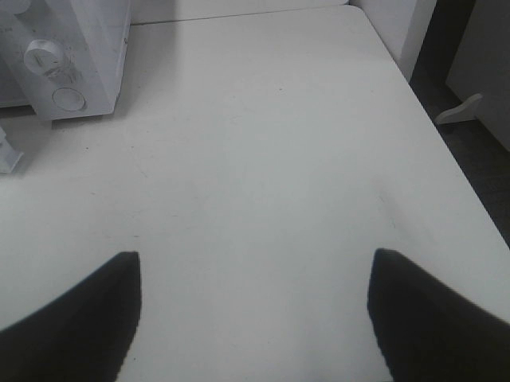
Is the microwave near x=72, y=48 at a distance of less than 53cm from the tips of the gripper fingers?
Yes.
